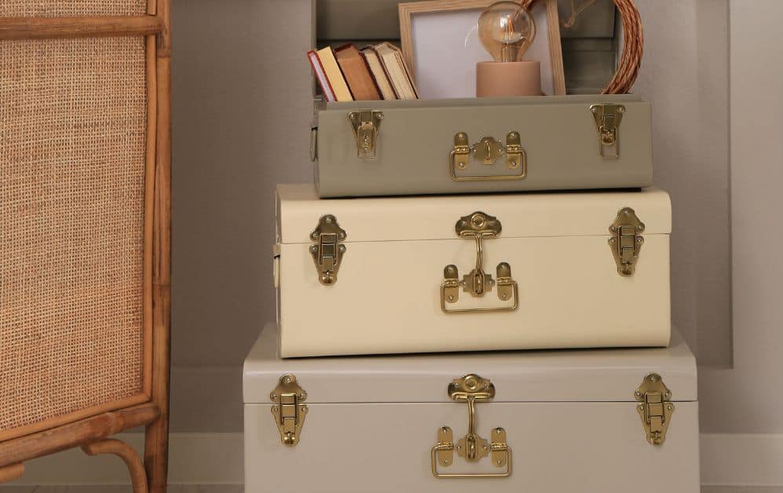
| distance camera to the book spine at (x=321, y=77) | 1.81 metres |
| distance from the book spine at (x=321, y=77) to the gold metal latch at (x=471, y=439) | 0.54 metres |
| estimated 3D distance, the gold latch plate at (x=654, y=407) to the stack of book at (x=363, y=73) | 0.61 metres |
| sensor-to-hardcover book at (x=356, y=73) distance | 1.83 metres |
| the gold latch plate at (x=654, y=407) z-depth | 1.69 metres |
